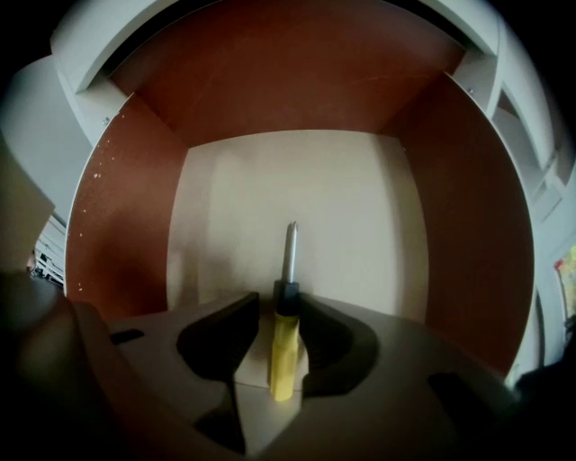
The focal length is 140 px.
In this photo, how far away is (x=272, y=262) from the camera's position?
0.115 metres

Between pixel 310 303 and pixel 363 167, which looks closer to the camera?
pixel 310 303

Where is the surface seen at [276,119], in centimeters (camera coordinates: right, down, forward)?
(-0.7, -12.2, 12.4)

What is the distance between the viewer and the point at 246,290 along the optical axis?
0.112 meters

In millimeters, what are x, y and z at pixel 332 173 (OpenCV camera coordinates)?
(48, -56, 122)

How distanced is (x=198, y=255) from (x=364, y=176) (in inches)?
7.18

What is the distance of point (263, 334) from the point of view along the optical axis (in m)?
0.106

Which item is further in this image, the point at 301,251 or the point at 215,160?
the point at 215,160

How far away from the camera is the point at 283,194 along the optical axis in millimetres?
125

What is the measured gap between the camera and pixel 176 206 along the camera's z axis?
0.132 metres

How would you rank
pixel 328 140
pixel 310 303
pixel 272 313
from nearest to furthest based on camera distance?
pixel 310 303 < pixel 272 313 < pixel 328 140

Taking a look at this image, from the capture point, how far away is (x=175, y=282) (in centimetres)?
11.9

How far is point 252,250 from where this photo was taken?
0.119m

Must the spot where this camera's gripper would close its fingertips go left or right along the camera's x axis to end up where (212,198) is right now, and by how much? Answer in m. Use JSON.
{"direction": "left", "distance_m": 0.067}

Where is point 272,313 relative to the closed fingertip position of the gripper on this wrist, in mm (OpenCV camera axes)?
(-2, 18, -1)

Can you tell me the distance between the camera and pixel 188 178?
0.453 feet

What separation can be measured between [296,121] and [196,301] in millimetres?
217

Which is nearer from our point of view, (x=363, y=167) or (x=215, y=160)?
(x=363, y=167)

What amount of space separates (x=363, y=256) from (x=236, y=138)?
0.620ft

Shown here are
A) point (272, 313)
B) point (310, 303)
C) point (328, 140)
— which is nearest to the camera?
point (310, 303)

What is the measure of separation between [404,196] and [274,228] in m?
0.135

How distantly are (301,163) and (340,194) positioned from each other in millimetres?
49

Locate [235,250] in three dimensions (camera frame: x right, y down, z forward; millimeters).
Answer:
(-44, 19, 121)

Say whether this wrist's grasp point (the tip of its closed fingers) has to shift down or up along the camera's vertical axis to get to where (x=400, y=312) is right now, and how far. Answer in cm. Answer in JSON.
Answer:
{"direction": "down", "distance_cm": 2.4}

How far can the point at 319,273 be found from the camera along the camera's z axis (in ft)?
0.354

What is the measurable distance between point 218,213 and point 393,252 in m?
0.172

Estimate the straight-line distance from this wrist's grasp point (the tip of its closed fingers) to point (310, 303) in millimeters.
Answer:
35
